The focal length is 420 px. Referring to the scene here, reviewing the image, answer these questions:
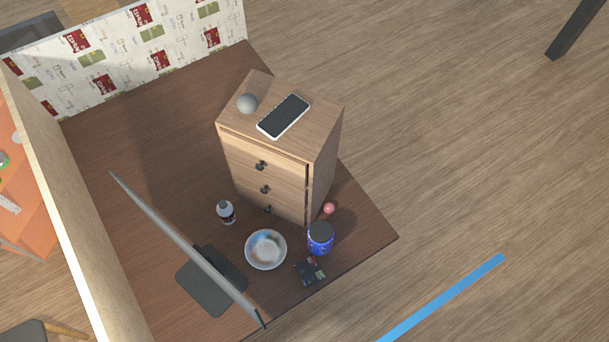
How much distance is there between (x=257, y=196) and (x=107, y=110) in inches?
32.06

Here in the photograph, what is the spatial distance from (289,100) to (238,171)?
31.4 centimetres

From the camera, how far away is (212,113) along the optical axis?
5.849ft

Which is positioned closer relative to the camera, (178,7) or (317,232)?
(317,232)

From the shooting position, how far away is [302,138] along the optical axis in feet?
3.770

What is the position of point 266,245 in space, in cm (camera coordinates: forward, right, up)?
(150.9, -13.5, -26.9)

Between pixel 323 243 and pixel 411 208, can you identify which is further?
pixel 411 208

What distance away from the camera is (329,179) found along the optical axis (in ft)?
5.003

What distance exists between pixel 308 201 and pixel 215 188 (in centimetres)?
45.2

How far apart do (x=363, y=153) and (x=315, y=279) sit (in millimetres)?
1287

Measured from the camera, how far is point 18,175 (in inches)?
85.40

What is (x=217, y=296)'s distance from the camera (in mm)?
1418

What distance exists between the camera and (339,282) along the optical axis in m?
2.208

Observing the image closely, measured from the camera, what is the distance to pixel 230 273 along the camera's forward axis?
1.456 meters

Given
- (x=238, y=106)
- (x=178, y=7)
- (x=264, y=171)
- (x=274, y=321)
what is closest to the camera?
(x=238, y=106)

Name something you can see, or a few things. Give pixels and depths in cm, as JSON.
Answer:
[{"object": "bowl", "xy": [266, 249], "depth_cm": 150.3}, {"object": "ball", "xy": [247, 103], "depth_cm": 113.6}, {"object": "jar", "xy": [320, 237], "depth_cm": 137.9}, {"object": "box", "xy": [309, 271], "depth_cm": 144.3}]

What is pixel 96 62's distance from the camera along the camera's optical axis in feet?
5.376

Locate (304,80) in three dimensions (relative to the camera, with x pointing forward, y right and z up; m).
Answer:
(2.841, 0.002, 0.611)
